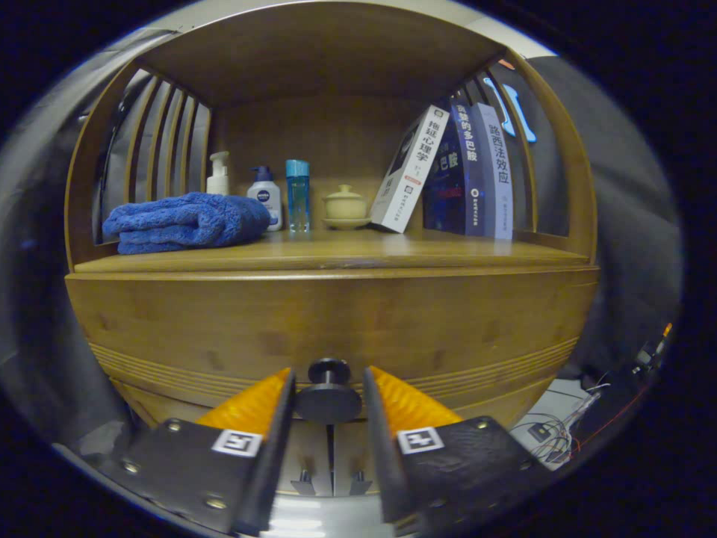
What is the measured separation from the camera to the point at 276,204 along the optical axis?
40.1cm

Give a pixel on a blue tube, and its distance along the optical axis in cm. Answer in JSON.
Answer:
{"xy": [296, 195], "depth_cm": 38.4}

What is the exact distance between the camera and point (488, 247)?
0.20 m

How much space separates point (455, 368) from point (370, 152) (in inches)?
18.59

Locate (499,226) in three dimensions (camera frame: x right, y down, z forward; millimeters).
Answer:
(200, -69, 301)

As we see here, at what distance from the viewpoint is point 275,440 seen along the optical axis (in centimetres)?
6.2

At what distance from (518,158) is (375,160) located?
0.966 feet

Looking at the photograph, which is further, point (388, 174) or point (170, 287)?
point (388, 174)

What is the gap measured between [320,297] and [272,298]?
27 mm

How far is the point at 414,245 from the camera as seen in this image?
0.673ft

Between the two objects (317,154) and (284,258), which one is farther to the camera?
(317,154)

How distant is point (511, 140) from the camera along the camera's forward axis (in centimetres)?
25.5

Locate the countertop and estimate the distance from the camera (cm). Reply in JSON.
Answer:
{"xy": [333, 254], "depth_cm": 15.1}

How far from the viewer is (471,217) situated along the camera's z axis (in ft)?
1.06

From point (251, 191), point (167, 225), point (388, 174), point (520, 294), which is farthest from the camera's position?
point (388, 174)

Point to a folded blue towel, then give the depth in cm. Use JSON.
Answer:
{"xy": [184, 223], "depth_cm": 17.6}

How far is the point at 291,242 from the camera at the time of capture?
0.752ft

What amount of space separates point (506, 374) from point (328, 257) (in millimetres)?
189

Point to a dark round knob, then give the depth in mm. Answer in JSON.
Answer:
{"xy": [328, 390], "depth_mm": 106}

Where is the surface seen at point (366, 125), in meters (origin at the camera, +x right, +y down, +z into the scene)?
(0.027, -0.353, 0.442)

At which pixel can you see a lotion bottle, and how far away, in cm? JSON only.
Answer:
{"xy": [265, 195], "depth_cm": 38.8}

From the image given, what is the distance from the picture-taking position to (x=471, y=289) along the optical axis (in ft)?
0.47

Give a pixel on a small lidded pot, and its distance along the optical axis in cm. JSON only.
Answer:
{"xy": [344, 206], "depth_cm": 37.3}
